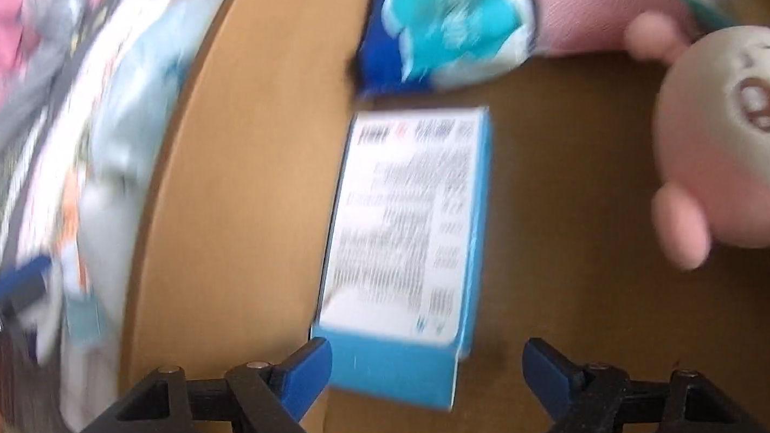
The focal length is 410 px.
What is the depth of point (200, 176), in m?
0.120
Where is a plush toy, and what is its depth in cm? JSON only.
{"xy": [744, 148], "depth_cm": 9.3}
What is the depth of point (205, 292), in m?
0.124
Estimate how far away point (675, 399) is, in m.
0.069
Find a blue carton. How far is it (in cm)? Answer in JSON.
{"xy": [403, 245], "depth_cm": 16.6}
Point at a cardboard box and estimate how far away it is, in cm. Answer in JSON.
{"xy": [240, 148], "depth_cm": 13.5}
